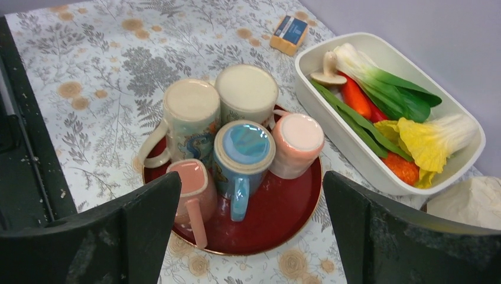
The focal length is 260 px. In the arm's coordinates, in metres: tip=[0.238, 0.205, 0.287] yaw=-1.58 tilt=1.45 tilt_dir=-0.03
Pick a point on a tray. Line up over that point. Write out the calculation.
Tray: pixel (277, 228)
Going straight down, the gripper lands at: (222, 254)
Offset right in the image ≈ 0.088 m
Offset up in the image ≈ 0.046 m
Image right, in the arm's axes = (cos(yaw), sin(yaw)) = (cos(-1.58), sin(-1.58)) = (-0.009, -1.000)
Image up, in the arm's axes = (-sin(yaw), cos(yaw)) = (1.000, -0.009)
Move = offset right × image right + offset up × image up = 0.088 × (-0.009, -1.000) + 0.046 × (1.000, -0.009) = (0.045, -0.088) m
New position = tip + move = (0.238, 0.205) + (0.045, -0.088) = (0.283, 0.117) m
Distance to move = √(0.045² + (-0.088)²) = 0.099 m
Lined up already (within 0.02 m)? 0.099 ≥ 0.02, so no
